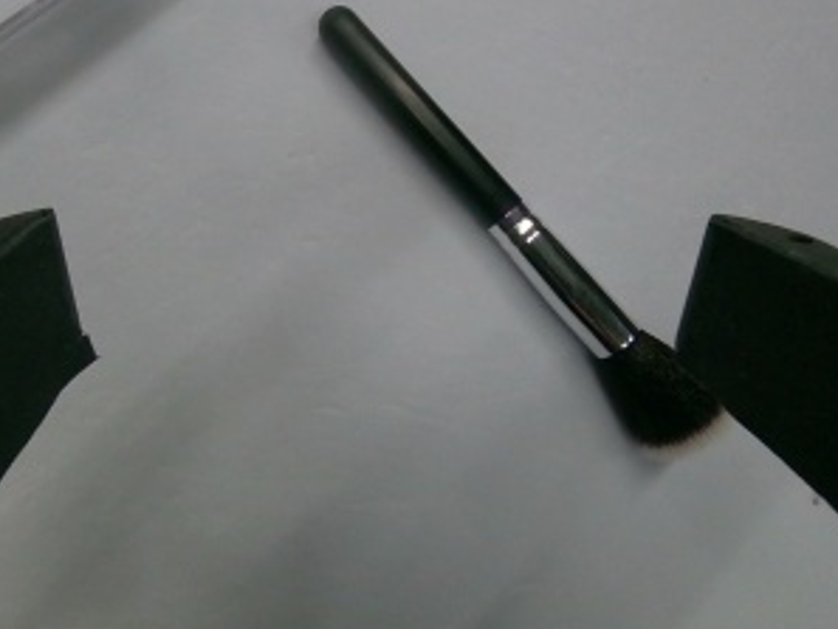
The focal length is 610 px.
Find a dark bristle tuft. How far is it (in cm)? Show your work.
Position in the image: (667, 407)
Opposite edges: (617, 353), (692, 438)
Apparent span = sqrt((692 - 617)^2 + (438 - 353)^2) = 113 px
True span ≈ 2.9 cm
Distance from the camera = focal length * true span / apparent span = 610 * 2.9 / 113 = 15.7 cm
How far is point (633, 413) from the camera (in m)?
0.163
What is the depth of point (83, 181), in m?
0.160
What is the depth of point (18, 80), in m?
0.163
